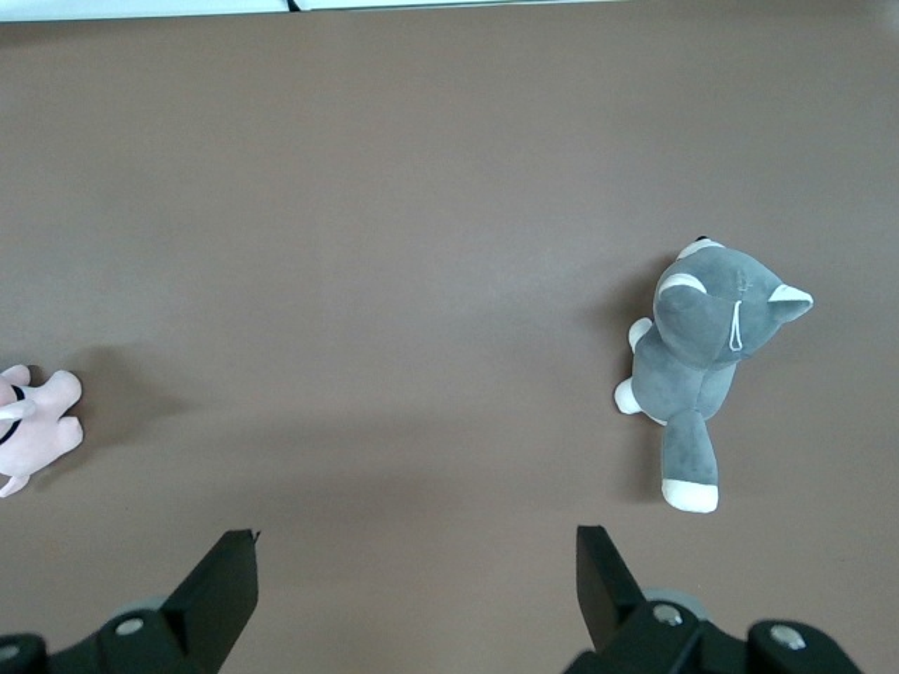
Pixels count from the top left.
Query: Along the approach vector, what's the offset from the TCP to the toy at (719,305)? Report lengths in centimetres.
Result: ~33.3 cm
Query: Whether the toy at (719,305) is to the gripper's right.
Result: yes
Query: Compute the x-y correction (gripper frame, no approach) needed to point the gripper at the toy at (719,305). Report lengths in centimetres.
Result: right: 25.6 cm, up: 5.2 cm
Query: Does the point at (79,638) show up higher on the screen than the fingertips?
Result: no
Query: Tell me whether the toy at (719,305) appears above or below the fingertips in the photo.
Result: above
